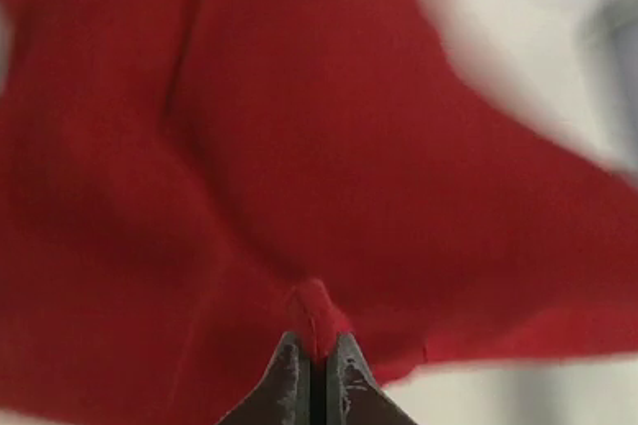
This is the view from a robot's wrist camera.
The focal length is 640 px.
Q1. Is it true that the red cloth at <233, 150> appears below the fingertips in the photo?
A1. No

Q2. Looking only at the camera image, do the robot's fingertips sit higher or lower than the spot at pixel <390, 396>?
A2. Higher

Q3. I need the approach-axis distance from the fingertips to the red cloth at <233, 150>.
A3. 8.9 inches

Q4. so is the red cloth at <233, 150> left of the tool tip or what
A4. Yes

